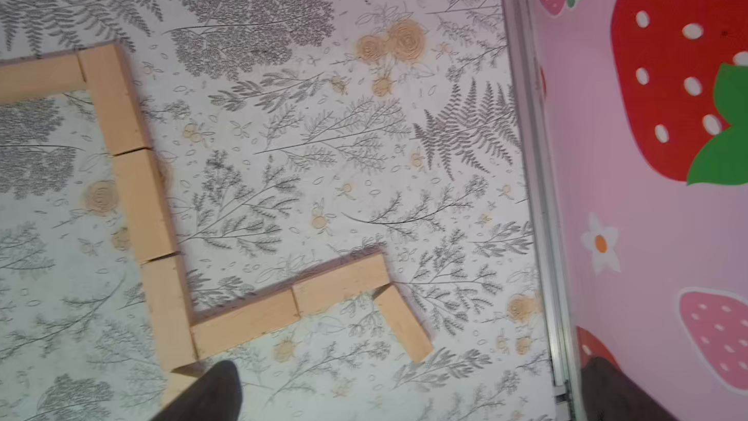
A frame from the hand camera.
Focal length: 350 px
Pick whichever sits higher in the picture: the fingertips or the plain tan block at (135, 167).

The plain tan block at (135, 167).

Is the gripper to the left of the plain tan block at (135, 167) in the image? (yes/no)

No.

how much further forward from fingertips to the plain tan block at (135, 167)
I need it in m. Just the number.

0.217

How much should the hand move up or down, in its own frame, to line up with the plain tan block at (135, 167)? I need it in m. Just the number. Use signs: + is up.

-0.036

